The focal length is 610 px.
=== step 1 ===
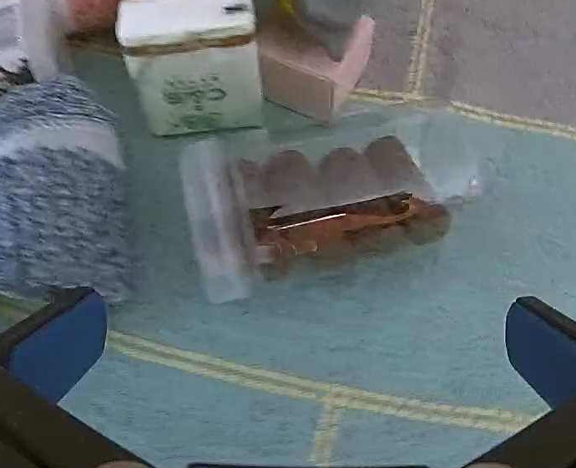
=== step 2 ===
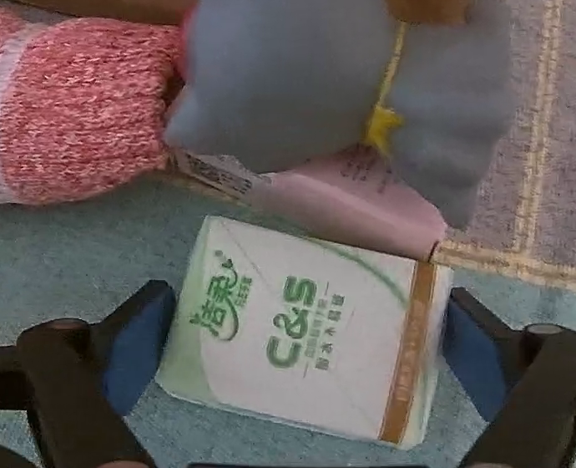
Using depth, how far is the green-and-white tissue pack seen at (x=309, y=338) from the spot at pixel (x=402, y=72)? Approximately 2.3 inches.
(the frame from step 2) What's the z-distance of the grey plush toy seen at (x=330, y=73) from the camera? Approximately 4.5 inches.
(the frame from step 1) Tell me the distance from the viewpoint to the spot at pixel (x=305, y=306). Approximately 8.4 inches.
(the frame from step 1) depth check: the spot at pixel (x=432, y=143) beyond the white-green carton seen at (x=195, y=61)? Yes.
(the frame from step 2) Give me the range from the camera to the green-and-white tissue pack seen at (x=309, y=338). Approximately 5.1 inches.
